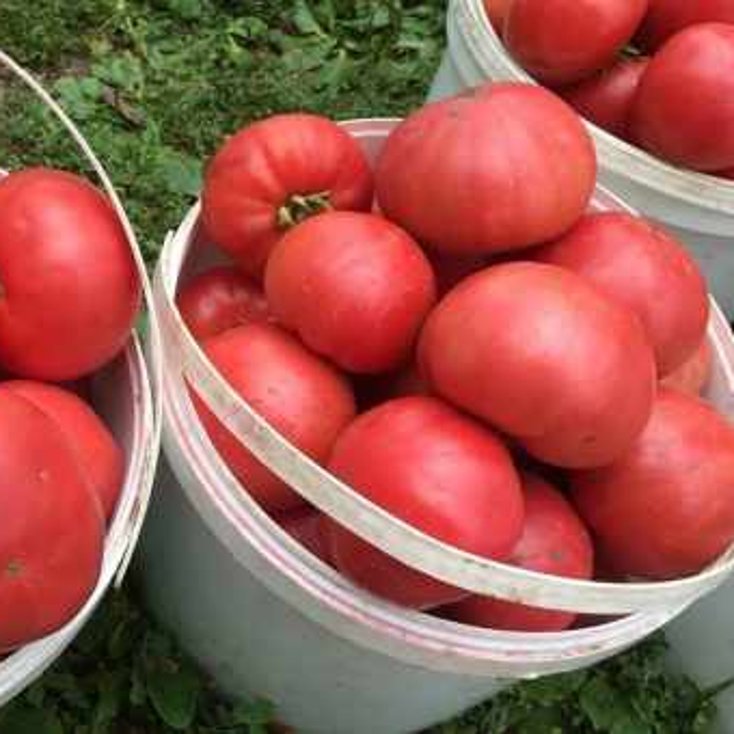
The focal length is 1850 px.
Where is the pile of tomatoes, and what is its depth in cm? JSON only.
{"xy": [467, 348], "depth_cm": 78.6}
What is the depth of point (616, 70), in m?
1.052
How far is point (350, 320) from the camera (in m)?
0.836
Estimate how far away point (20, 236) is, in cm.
80.4
